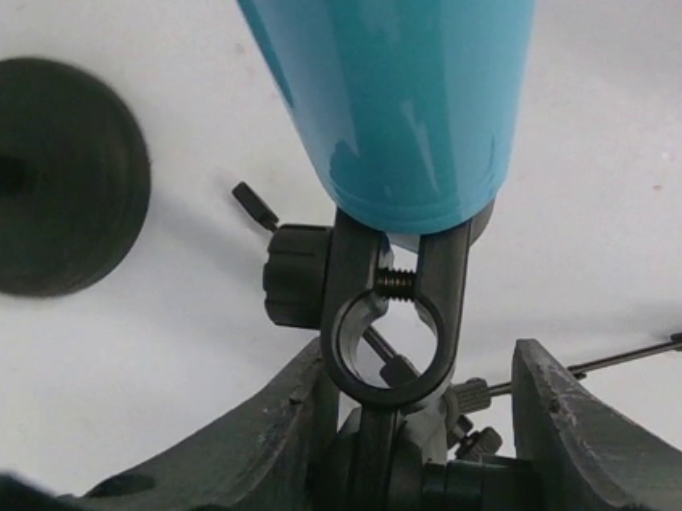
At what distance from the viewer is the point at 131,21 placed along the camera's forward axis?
0.33m

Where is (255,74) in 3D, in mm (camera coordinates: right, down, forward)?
(-37, -81, 319)

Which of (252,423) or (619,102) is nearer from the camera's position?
(252,423)

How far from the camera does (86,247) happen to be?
0.33 m

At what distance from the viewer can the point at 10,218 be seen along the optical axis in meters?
0.33

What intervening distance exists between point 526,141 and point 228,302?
151mm

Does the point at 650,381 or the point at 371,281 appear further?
the point at 650,381

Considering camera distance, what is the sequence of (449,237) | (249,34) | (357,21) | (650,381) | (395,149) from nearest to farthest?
(357,21)
(395,149)
(449,237)
(650,381)
(249,34)

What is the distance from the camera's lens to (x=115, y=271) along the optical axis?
336 mm

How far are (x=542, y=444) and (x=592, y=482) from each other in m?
0.03

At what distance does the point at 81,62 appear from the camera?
0.34 meters

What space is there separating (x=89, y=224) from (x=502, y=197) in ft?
0.60

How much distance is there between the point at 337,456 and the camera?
0.355ft

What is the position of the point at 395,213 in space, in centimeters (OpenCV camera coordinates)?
(0.9, -0.6, 10.6)

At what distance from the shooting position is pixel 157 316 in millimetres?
331

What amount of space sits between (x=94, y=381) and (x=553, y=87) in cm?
24.7

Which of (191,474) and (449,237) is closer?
(191,474)

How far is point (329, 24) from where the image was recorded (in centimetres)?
6.7

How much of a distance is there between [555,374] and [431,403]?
0.02m

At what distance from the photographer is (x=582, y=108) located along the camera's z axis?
0.932 ft

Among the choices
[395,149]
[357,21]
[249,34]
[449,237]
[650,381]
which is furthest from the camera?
[249,34]

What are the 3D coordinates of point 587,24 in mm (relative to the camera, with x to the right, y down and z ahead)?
(105, -98, 283)

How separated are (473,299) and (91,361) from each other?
180 mm
